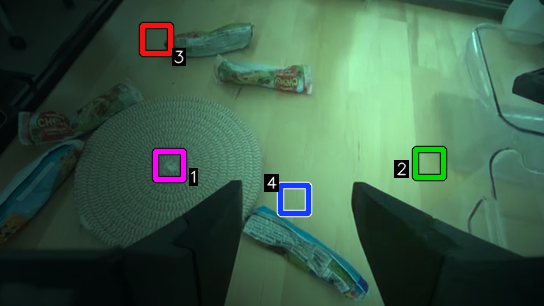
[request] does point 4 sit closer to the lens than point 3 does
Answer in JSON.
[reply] {"result": true}
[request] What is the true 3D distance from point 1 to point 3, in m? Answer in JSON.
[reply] {"result_m": 0.22}
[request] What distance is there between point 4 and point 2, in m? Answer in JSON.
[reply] {"result_m": 0.18}
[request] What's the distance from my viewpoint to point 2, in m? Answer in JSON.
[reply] {"result_m": 0.34}
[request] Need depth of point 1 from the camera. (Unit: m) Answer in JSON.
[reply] {"result_m": 0.30}
